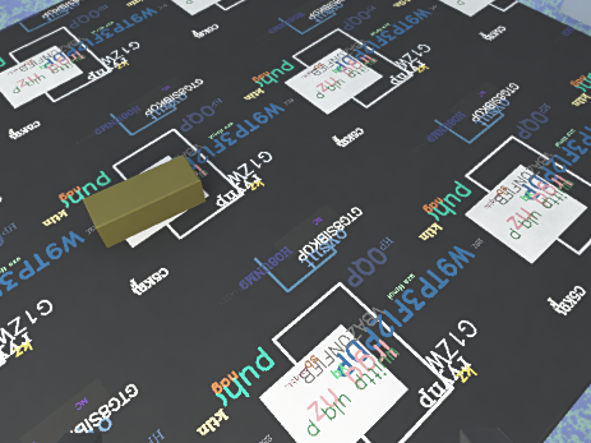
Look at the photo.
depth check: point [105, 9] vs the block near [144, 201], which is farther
point [105, 9]

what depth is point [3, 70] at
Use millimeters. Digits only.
529

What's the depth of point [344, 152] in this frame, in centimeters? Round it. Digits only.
46

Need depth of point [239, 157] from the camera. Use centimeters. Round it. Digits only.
46

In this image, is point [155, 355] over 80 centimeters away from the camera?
No.

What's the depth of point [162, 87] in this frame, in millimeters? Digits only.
513

